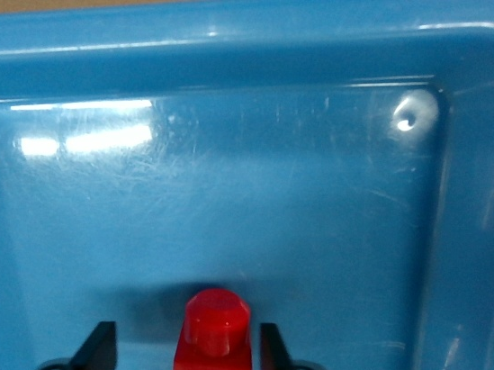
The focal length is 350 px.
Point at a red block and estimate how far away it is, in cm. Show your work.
Location: (211, 361)
Endpoints: (173, 358), (251, 364)
Apparent span = sqrt((251 - 173)**2 + (364 - 358)**2) = 78 px
Actual span ~ 3.0 cm
Distance = focal length * actual span / apparent span = 350 * 3.0 / 78 = 13.5 cm
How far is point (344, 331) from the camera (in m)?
0.16
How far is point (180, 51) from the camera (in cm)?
10.9
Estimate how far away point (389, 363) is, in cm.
16.3
